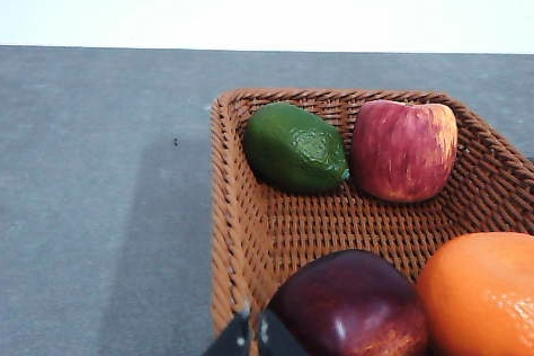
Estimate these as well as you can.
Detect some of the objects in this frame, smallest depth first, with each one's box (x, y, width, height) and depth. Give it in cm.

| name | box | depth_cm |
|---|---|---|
| red apple | [350, 100, 107, 103] | 33.2 |
| green avocado | [243, 101, 106, 93] | 34.9 |

